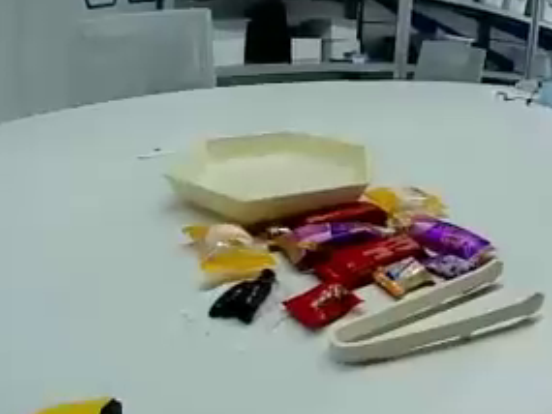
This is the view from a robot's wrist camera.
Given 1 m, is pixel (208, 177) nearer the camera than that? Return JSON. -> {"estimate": true}
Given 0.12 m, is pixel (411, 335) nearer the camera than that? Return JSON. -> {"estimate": false}
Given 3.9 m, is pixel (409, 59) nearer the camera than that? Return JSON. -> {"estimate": true}
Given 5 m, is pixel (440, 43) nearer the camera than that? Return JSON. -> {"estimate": true}
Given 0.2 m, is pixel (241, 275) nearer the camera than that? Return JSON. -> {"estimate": false}
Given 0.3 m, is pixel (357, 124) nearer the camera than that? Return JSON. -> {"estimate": false}
